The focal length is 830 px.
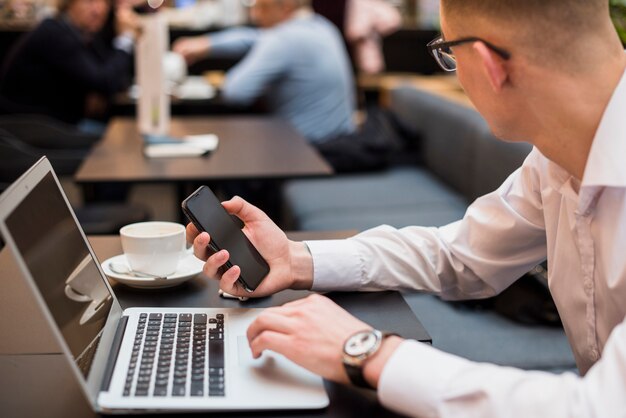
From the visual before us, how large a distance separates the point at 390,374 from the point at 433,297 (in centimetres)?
127

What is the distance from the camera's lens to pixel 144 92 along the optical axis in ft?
9.53

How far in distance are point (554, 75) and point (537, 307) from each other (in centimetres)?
107

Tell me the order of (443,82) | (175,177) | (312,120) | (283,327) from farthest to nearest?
(443,82), (312,120), (175,177), (283,327)

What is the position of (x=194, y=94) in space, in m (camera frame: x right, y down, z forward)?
(-0.64, -0.61, 4.45)

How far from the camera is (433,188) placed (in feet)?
11.5

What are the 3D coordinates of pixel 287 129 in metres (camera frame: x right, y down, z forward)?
(-0.10, -0.33, 3.40)

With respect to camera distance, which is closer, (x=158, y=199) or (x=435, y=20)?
(x=158, y=199)

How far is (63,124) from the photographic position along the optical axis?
4.18m

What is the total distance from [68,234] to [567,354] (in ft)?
4.01

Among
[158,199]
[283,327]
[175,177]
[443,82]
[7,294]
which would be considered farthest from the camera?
[443,82]

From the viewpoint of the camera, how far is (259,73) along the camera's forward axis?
3.84m

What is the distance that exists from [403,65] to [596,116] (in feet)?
19.6

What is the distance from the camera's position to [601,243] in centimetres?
115

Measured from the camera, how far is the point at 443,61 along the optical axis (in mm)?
1270

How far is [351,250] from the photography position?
53.0 inches

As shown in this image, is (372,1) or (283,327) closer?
(283,327)

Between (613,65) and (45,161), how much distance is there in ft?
2.53

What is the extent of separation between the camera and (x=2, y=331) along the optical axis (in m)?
1.18

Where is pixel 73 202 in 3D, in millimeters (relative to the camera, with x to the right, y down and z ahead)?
(-1147, -31, 3973)

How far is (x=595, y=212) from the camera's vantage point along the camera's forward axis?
1152 millimetres

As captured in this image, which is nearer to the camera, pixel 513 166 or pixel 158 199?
pixel 513 166

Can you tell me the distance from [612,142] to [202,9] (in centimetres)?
554
